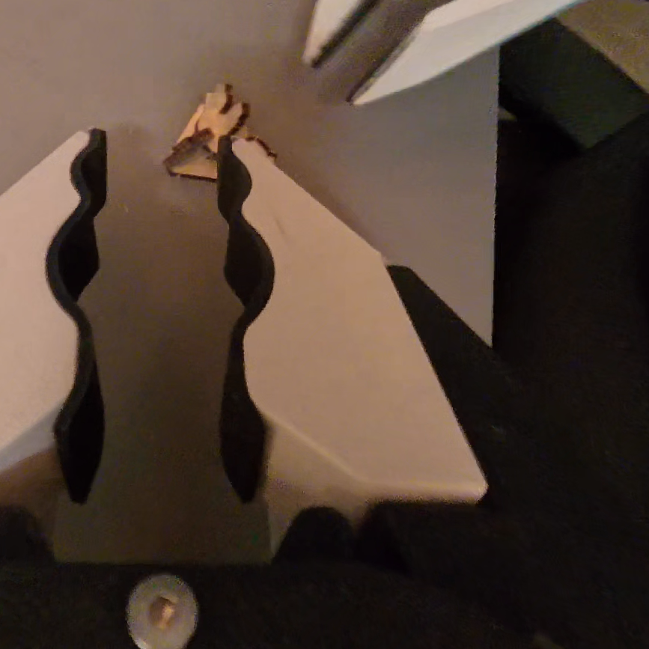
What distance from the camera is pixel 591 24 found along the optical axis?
1870mm

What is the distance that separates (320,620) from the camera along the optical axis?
0.057 m

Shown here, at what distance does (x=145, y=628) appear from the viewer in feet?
0.178

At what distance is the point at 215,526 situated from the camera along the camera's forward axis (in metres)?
0.165

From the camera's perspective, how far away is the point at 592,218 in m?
0.247

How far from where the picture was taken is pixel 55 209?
9.6 centimetres

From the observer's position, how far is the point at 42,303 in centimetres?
8.0
